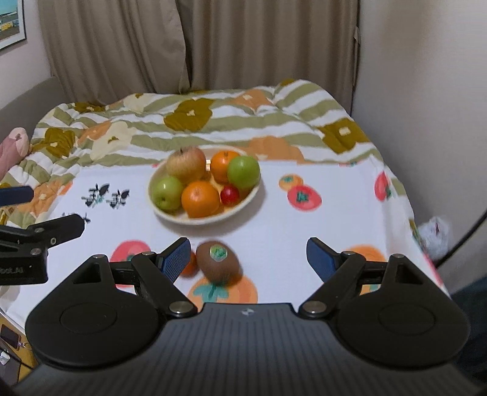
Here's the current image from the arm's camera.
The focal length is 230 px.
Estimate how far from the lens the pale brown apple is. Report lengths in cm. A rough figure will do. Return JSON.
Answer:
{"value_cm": 37}
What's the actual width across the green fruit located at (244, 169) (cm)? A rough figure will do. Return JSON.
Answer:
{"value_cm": 5}
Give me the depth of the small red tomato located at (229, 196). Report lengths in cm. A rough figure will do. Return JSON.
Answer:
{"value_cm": 36}
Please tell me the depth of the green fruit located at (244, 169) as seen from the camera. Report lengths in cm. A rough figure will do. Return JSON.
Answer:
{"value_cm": 34}
